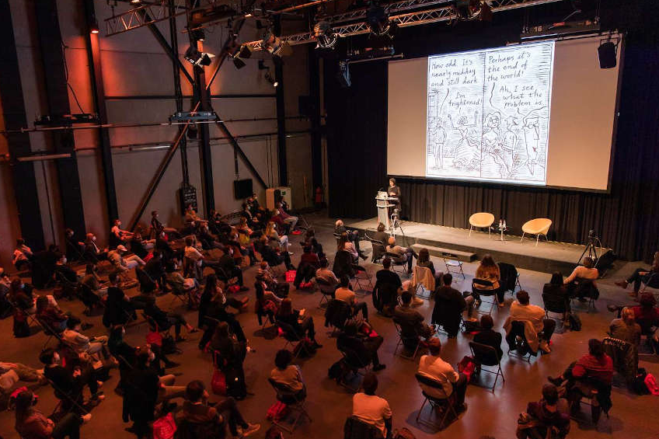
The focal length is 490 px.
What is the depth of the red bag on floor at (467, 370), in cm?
592.2
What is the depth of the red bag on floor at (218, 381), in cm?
579.3
